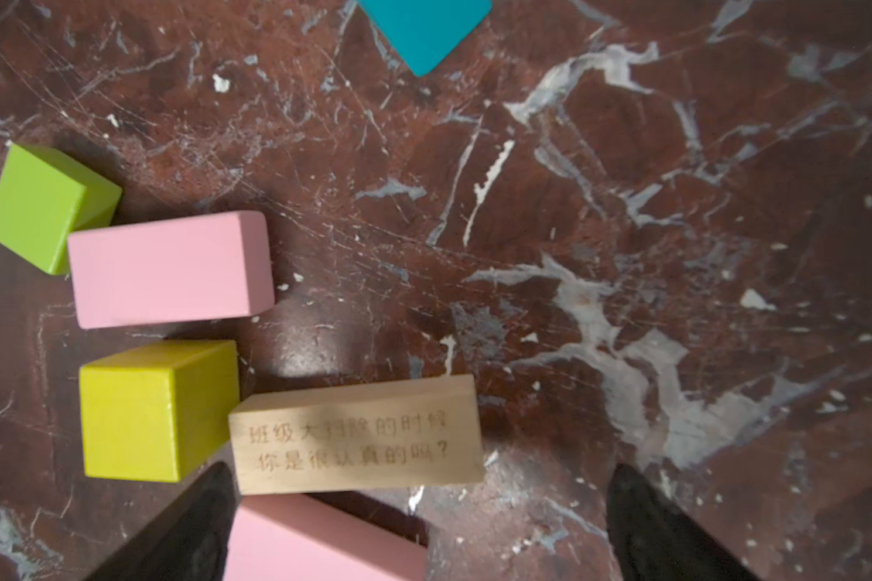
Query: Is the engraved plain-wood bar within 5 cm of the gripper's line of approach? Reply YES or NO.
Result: YES
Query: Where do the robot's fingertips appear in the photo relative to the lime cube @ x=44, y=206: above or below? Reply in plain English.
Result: The robot's fingertips appear below the lime cube @ x=44, y=206 in the photo.
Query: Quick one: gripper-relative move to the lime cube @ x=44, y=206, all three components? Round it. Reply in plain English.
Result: In the end effector's own frame, reaching the lime cube @ x=44, y=206 takes a move of 12 cm left, 4 cm up and 6 cm forward.
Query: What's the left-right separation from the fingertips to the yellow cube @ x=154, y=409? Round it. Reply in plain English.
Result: Taken left-right from the claw, the yellow cube @ x=154, y=409 is located 7 cm left.
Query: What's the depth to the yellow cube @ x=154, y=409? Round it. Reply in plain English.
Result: The estimated depth of the yellow cube @ x=154, y=409 from the camera is 11 cm.
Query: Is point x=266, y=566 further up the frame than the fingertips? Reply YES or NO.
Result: NO.
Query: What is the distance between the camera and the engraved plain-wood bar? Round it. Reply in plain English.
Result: The distance from the camera to the engraved plain-wood bar is 12 cm.
